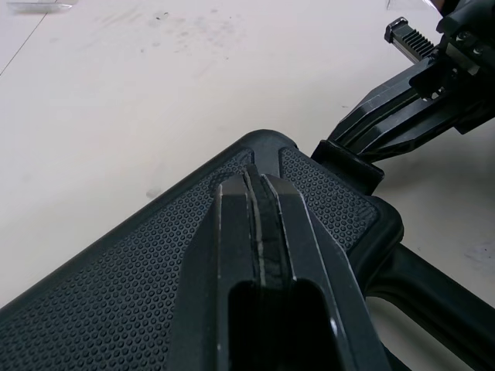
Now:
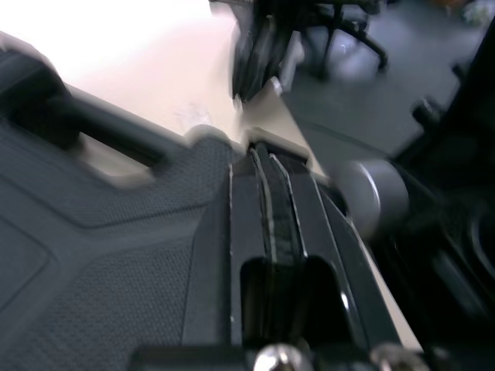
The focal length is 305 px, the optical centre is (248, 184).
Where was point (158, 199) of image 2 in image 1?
moved
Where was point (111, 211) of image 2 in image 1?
moved
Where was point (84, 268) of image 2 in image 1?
moved
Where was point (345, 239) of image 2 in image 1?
on the gripper
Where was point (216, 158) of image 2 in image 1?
moved
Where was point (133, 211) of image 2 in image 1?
moved
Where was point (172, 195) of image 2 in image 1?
moved
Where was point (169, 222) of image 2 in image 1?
moved
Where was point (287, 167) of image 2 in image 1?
on the gripper
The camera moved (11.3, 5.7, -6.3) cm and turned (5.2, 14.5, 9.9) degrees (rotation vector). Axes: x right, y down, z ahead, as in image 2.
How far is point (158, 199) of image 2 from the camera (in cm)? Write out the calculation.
Match in image 1: it moved, so can't triangulate
Depth by eye ~ 9.9 cm
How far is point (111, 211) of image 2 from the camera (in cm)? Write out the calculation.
Match in image 1: it moved, so can't triangulate
Depth by eye ~ 9.4 cm
